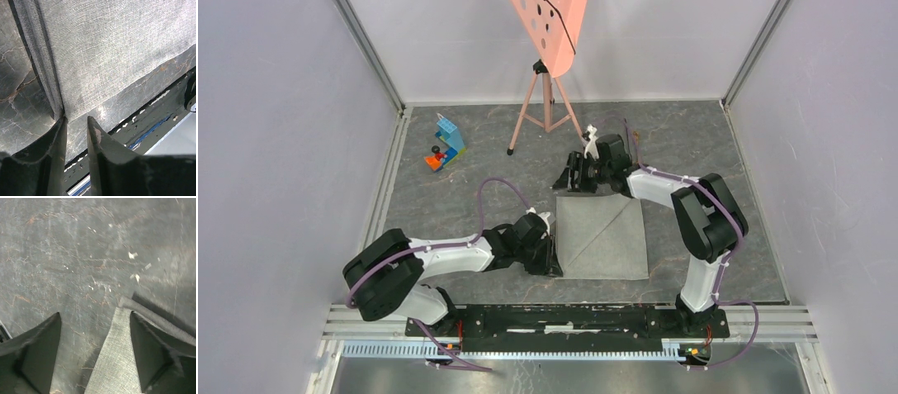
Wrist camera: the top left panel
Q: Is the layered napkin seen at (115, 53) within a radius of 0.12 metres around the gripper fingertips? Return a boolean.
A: True
